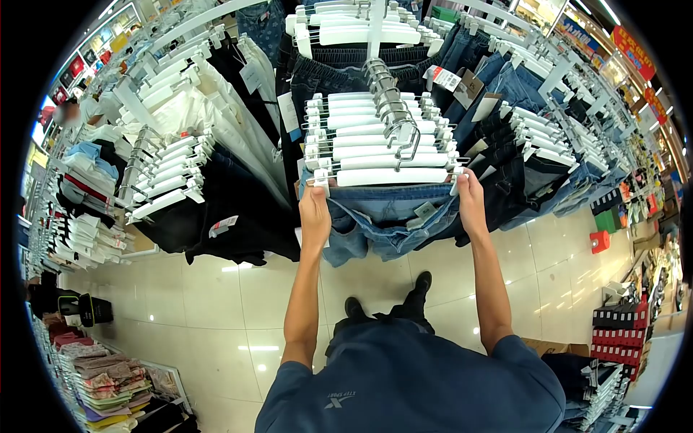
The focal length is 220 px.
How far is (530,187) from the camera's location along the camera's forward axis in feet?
1.875

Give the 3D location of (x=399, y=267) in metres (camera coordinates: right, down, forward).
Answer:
(0.287, 0.240, 1.509)

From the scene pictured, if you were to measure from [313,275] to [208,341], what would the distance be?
158.7 centimetres

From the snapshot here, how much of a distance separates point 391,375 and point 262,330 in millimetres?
1399

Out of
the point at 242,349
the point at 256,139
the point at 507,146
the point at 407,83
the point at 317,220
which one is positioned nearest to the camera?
the point at 317,220

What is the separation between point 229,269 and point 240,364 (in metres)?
0.750

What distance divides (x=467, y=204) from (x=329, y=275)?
1.280 meters

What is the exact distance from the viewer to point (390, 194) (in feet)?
1.378

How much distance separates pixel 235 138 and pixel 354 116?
33.6cm

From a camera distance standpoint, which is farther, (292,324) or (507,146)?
(507,146)

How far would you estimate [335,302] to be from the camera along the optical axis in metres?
1.438

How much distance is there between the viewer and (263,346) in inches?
52.02

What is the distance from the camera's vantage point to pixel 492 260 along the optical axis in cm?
36.6

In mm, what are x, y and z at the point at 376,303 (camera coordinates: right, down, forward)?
(127, 473, 1415)

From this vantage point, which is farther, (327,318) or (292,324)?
(327,318)

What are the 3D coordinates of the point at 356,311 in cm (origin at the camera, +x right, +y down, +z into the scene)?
(-1.1, 50.1, 135.5)

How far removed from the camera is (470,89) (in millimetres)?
523

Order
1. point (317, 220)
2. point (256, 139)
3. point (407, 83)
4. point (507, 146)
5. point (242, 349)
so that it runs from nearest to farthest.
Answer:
point (317, 220) → point (407, 83) → point (507, 146) → point (256, 139) → point (242, 349)

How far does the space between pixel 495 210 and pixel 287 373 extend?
87.1 cm

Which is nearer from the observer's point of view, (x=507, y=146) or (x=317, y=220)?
(x=317, y=220)

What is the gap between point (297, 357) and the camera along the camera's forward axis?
13.59 inches

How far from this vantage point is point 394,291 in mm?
1463

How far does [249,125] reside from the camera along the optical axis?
0.590m
